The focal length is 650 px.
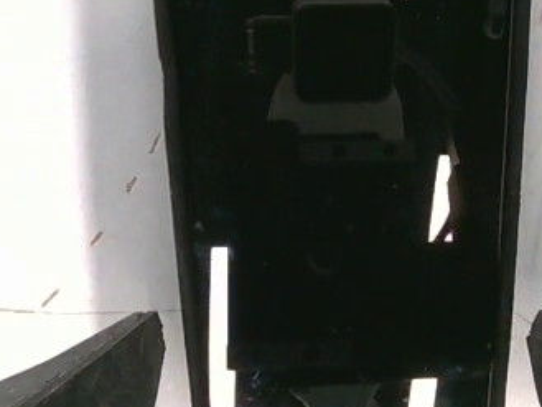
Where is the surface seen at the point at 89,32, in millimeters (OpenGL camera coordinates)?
(-38, 36, -146)

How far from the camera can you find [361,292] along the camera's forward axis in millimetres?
146

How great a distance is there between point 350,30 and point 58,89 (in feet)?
0.213

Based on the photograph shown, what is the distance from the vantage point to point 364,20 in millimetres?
134

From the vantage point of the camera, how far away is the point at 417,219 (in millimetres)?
142

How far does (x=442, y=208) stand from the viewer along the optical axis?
14.1 centimetres

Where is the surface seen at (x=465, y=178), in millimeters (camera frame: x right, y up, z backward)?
(43, 6, -139)

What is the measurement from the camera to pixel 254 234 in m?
0.146

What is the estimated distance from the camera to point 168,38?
0.457 feet

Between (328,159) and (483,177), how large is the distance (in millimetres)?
35

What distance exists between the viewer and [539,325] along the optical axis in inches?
5.43

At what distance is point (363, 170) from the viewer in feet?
0.462

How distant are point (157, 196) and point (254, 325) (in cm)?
3.7

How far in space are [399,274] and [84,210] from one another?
0.242 ft

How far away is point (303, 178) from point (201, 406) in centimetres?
6.2

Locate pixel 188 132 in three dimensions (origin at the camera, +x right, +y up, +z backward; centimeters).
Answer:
(-1.7, 1.5, -14.3)

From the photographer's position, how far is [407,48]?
0.443 ft
